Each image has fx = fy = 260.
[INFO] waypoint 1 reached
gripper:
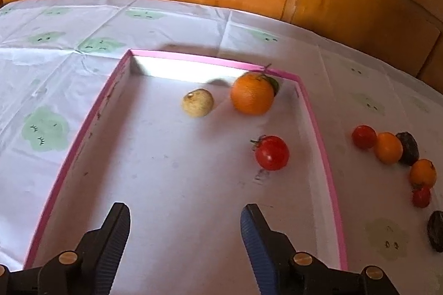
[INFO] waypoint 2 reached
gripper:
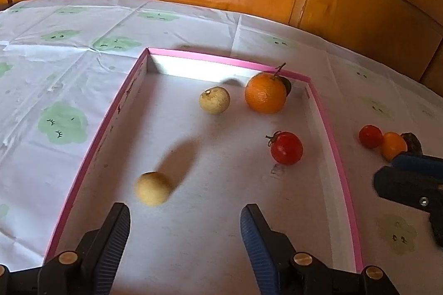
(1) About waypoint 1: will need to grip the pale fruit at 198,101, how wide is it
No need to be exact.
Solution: 3 cm.
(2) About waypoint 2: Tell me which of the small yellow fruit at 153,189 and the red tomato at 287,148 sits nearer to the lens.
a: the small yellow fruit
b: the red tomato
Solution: a
